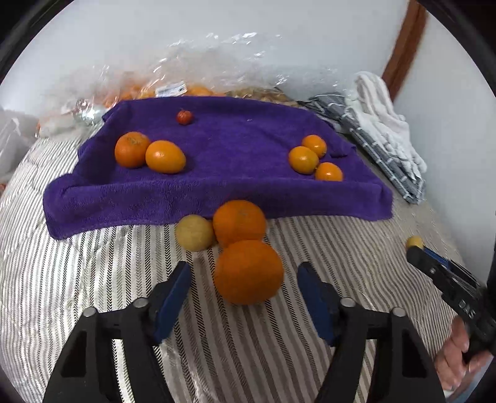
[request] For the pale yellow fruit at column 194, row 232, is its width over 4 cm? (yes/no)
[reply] no
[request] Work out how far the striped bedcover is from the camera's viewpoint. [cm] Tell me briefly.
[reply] The striped bedcover is at a depth of 10 cm.
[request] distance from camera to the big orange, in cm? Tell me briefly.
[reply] The depth of the big orange is 10 cm.
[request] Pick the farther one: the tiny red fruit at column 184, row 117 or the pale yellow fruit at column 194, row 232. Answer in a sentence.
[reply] Measured from the camera, the farther of the tiny red fruit at column 184, row 117 and the pale yellow fruit at column 194, row 232 is the tiny red fruit.
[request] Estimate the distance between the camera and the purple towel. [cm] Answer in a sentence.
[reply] Along the camera's viewing axis, the purple towel is 14 cm out.
